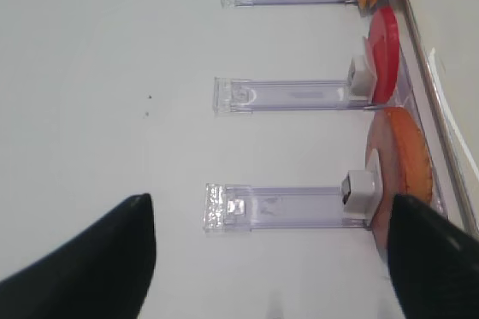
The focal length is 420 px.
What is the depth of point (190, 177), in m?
0.350
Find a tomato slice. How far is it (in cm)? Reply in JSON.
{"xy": [382, 40], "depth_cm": 34.7}
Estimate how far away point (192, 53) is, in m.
0.436
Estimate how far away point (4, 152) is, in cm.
36.7
